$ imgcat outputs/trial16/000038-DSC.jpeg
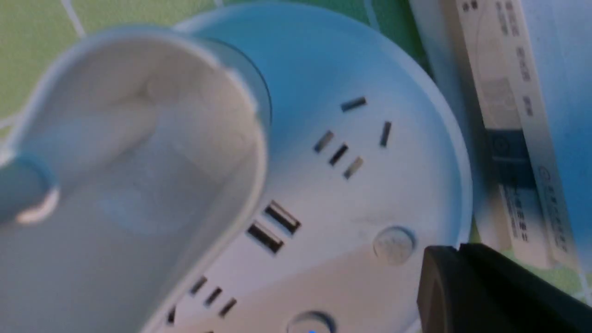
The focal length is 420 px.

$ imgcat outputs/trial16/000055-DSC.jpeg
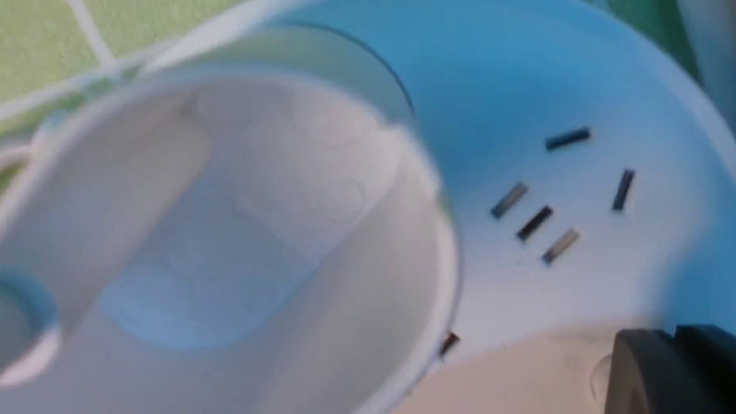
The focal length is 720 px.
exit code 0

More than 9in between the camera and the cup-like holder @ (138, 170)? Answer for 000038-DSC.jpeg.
no
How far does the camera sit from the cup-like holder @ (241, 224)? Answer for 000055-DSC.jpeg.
~4.7in
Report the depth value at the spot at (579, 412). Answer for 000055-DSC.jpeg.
~5.1in
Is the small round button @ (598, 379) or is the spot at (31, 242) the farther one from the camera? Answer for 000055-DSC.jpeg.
the small round button @ (598, 379)
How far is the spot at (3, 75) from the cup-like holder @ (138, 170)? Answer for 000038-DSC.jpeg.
~2.4in
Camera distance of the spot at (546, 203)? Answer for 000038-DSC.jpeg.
~5.2in
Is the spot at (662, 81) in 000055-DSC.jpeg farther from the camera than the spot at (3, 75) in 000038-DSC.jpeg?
no
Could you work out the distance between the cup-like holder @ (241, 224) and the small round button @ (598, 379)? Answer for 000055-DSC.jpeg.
~2.7in
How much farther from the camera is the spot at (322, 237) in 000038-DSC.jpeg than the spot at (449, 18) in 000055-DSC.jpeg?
0.9in
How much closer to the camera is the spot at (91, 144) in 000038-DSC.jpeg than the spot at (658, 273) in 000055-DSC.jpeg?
1.6in
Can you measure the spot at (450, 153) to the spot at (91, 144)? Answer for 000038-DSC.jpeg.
~4.0in
